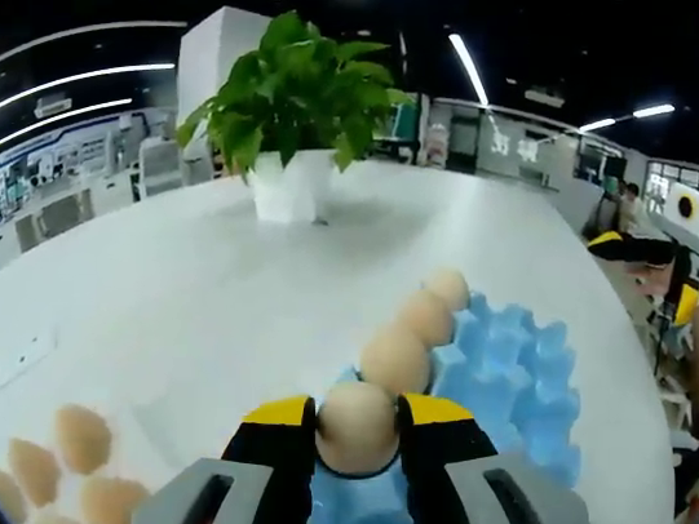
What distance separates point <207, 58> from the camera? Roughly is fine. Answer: 84 inches
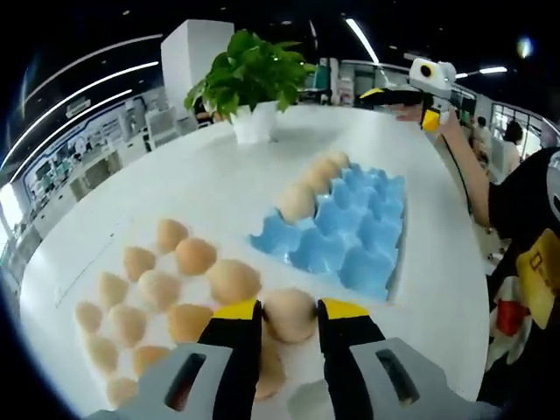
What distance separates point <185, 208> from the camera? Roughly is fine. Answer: 11 inches
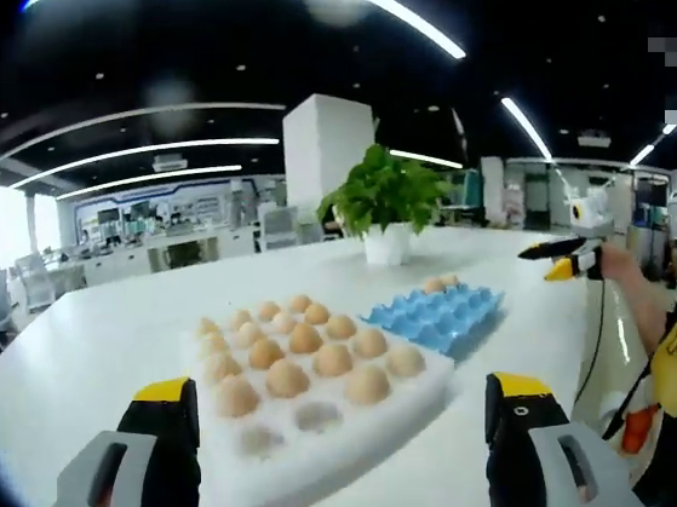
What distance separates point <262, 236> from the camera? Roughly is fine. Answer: 111 inches
